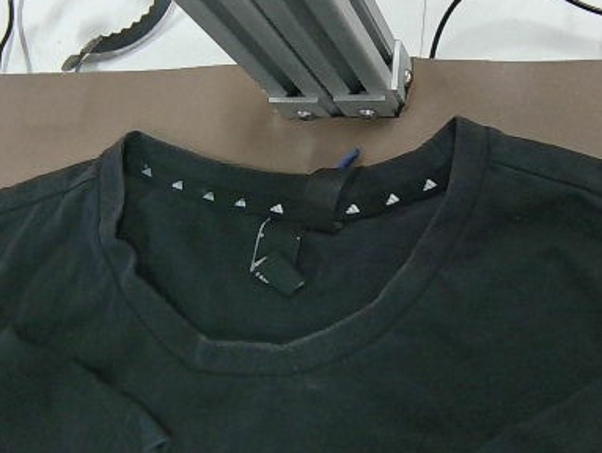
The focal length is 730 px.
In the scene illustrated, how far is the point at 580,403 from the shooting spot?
11.59 inches

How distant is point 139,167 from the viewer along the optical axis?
400 mm

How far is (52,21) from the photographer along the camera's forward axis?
60.3cm

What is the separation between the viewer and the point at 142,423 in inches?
14.36

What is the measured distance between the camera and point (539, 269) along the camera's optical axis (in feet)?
1.030

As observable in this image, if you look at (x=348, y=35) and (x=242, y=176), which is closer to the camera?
(x=348, y=35)

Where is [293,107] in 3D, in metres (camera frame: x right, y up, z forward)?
(-0.004, 0.059, 0.358)

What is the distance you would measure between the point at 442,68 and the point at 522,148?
0.061m

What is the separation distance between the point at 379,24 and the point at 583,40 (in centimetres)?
19.6

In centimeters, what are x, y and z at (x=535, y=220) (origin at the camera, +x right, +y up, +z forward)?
(10.4, 0.2, 31.7)

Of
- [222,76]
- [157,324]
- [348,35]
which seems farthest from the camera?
[222,76]

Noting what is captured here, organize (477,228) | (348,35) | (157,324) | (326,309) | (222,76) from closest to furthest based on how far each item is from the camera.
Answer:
(348,35) → (477,228) → (326,309) → (157,324) → (222,76)

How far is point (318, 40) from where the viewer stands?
0.958 feet

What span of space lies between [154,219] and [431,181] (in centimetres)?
14.7

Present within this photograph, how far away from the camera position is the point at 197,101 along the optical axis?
0.400 m

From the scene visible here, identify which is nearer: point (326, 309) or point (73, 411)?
point (326, 309)

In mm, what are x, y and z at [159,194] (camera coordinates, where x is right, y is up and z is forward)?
(-74, 17, 394)

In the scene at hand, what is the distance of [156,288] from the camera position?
38.0 cm

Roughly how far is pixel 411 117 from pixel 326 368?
126mm

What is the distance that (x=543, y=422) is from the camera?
0.299 metres

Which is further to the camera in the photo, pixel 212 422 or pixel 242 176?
pixel 242 176

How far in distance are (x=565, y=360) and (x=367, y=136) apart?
14.0 cm

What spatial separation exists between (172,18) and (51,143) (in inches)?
6.96
